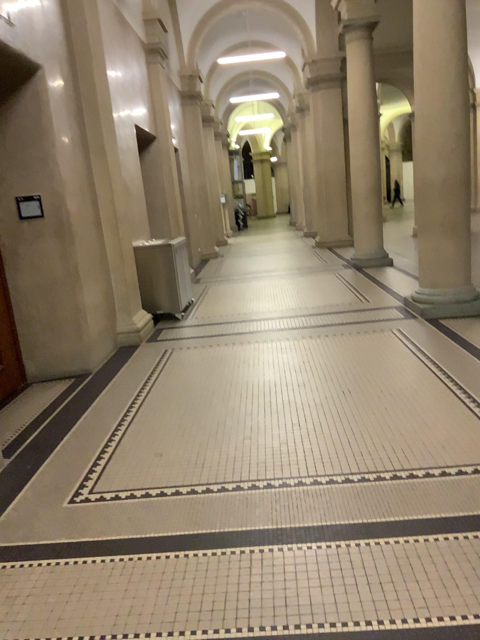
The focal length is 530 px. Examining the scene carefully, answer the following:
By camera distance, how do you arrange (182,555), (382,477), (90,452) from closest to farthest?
(182,555)
(382,477)
(90,452)

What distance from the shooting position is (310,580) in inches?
78.3

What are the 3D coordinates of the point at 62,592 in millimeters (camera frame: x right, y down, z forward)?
(-687, 1088, 2064)

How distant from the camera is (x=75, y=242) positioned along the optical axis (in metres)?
4.94

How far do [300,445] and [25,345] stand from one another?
300cm

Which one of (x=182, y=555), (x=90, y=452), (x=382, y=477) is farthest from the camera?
(x=90, y=452)

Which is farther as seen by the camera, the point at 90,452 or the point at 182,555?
the point at 90,452

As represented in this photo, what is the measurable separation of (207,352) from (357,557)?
3.04 metres

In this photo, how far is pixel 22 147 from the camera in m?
4.56

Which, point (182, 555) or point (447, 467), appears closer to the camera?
point (182, 555)

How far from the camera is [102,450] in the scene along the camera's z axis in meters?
3.22

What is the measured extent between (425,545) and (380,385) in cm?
174

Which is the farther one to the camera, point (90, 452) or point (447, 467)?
point (90, 452)

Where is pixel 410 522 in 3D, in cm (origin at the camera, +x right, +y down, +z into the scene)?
(72, 89, 224)

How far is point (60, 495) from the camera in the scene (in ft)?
9.04

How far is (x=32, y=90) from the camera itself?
177 inches

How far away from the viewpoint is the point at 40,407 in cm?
408

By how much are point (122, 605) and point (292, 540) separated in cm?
72

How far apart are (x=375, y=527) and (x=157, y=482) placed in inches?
44.8

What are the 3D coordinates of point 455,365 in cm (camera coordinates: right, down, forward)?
(162, 39, 397)

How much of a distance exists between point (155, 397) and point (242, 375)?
0.73 meters

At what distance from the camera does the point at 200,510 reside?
8.20 feet

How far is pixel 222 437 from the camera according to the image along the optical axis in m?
3.20
